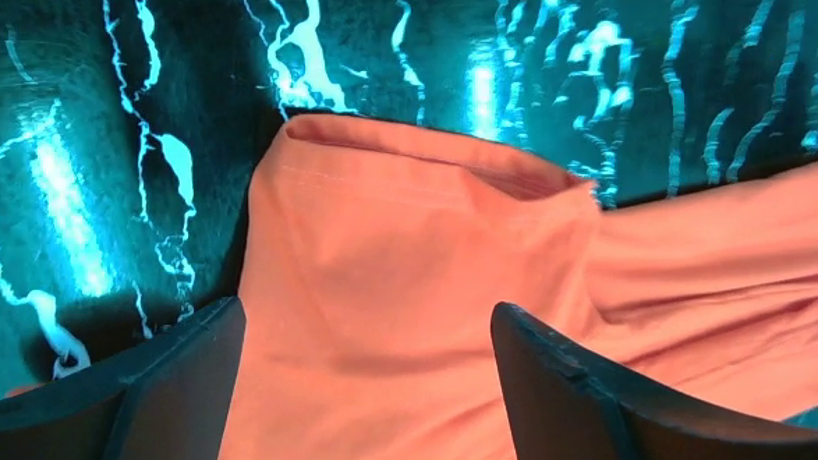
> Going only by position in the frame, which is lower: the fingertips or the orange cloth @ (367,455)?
The orange cloth @ (367,455).
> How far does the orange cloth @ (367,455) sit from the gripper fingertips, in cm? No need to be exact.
12 cm.
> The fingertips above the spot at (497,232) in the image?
No.
